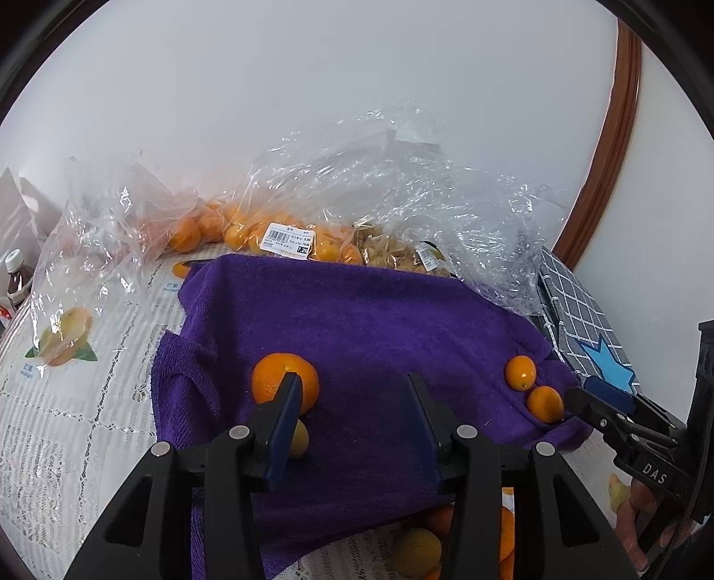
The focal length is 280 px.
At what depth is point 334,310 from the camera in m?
0.252

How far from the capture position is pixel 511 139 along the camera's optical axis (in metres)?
0.360

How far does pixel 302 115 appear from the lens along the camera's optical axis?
0.294 metres

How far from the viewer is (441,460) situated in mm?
70

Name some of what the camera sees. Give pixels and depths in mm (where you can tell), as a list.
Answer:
- fruit-print tablecloth [89, 402]
- price label [290, 240]: 301 mm
- mandarin [278, 375]
- small yellowish-green fruit [300, 440]

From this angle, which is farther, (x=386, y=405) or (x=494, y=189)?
(x=494, y=189)

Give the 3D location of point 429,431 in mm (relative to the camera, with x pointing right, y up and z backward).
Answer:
(25, -39, -80)

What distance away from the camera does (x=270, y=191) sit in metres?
0.308

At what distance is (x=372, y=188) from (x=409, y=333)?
0.208 m

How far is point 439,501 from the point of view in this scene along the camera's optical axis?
0.352 feet

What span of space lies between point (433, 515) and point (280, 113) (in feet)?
1.414

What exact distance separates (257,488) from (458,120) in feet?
1.580

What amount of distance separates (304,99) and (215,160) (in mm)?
146

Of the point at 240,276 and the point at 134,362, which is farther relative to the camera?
the point at 240,276

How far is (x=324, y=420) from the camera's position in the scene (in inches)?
6.31

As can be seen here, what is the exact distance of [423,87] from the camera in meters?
0.290

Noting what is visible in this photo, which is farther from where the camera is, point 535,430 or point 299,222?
point 299,222

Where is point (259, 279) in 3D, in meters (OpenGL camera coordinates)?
(-0.081, 0.027, -0.228)
